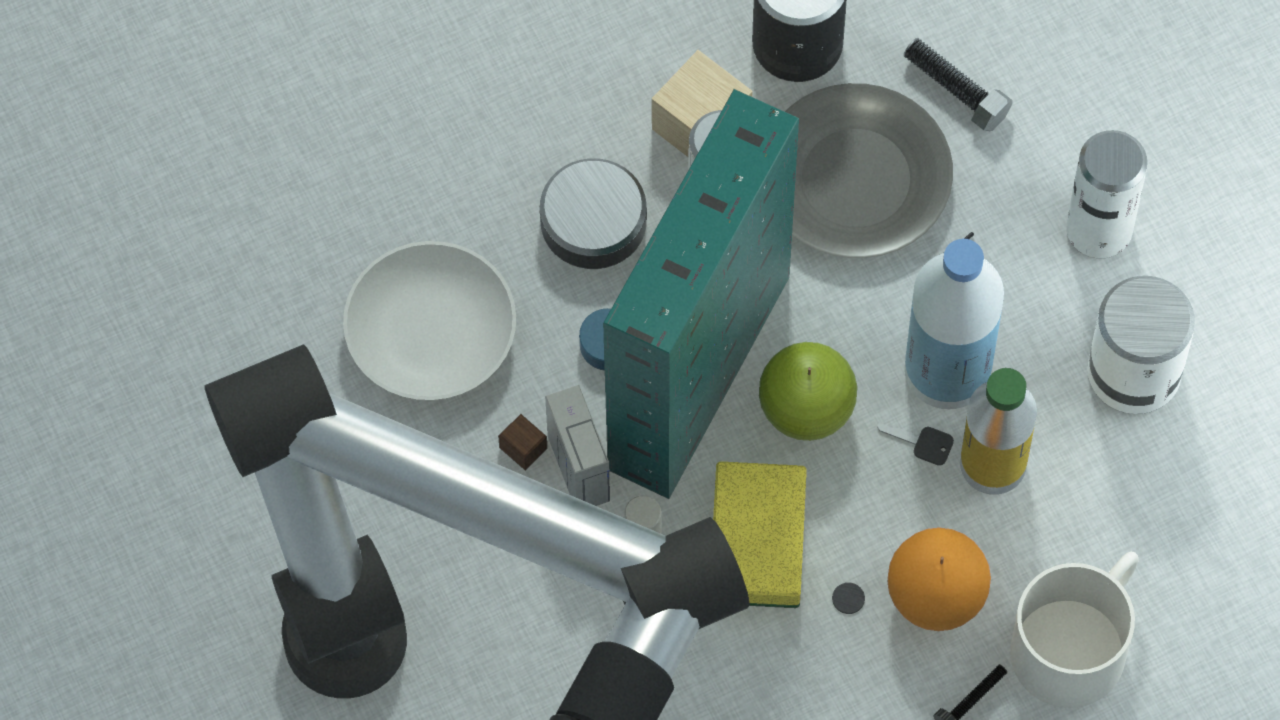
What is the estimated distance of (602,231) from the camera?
3.755 meters

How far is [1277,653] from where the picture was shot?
3.653 m

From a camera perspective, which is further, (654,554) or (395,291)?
(395,291)

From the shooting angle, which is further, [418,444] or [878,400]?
[878,400]

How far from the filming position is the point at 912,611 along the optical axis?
3.616m

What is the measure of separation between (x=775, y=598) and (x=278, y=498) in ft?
1.371

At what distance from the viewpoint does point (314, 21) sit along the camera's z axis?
386.7 centimetres

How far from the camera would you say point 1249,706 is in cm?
363.6

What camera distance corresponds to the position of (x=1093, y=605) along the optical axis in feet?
12.007

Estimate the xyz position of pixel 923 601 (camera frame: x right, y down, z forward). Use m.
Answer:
(0.215, 0.183, 3.606)

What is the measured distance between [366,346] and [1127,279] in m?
0.599

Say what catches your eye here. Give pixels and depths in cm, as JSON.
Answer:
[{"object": "can", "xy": [593, 213], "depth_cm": 376.1}]

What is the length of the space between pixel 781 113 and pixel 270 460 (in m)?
0.457

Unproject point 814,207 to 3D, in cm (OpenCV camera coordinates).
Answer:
(14.0, -12.2, 379.6)

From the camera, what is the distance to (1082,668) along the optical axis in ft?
11.957

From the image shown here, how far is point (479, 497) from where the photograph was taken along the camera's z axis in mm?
3423

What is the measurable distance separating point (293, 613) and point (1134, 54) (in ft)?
2.800
